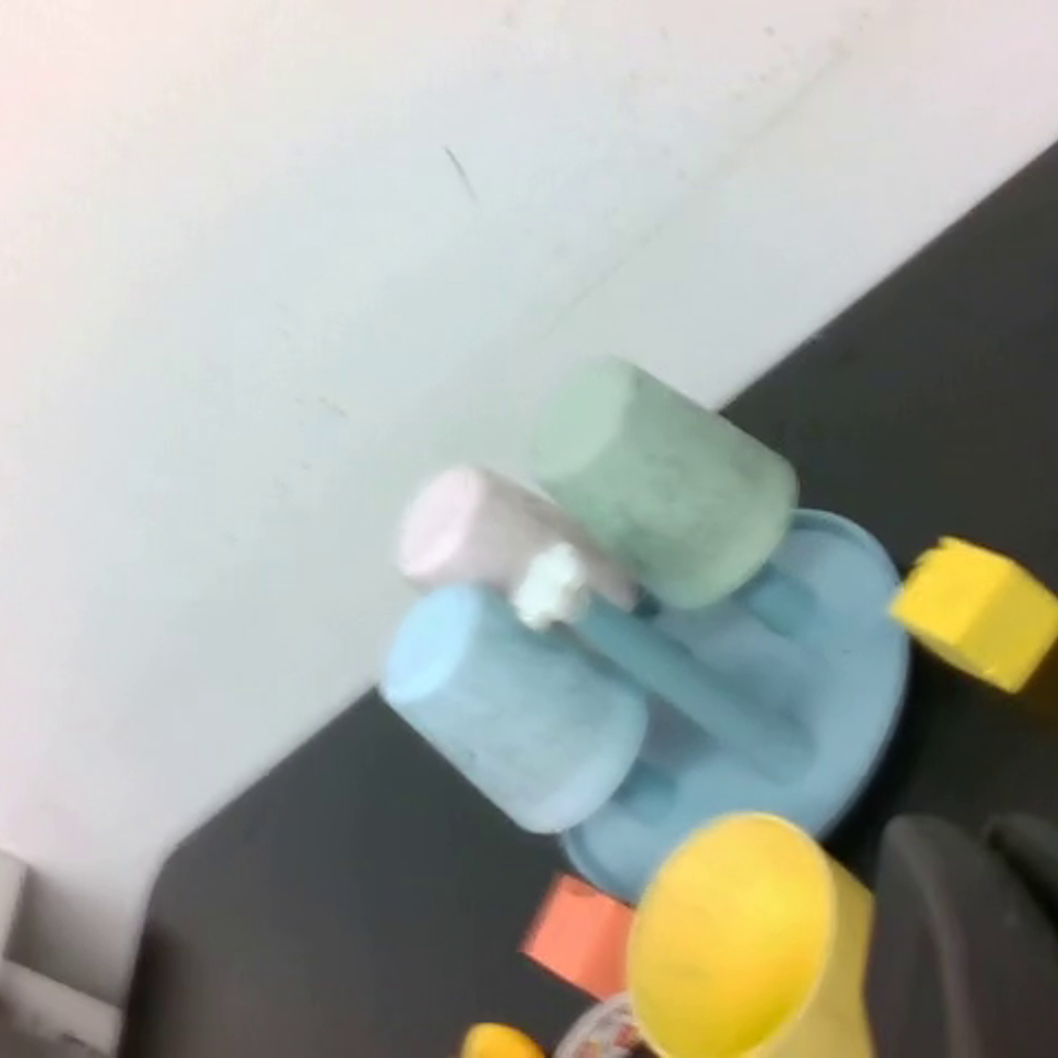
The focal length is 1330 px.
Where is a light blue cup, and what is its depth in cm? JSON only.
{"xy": [536, 717], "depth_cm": 47.5}
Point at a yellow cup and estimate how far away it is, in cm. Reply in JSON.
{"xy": [750, 931], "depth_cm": 41.2}
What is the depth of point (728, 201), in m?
0.623
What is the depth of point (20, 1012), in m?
1.015
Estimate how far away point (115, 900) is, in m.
1.029
